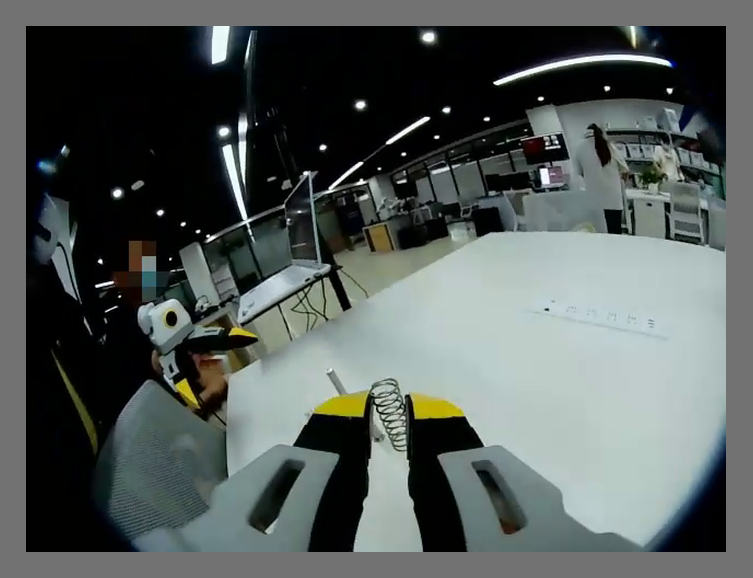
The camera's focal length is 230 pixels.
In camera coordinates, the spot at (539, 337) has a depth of 29.9 centimetres.
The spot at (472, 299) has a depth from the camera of 49.3 centimetres.
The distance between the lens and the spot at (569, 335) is 27.0 centimetres.
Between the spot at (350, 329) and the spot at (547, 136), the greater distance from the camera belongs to the spot at (547, 136).
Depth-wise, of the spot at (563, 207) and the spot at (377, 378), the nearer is the spot at (377, 378).
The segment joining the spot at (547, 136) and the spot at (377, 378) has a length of 329.0 centimetres.
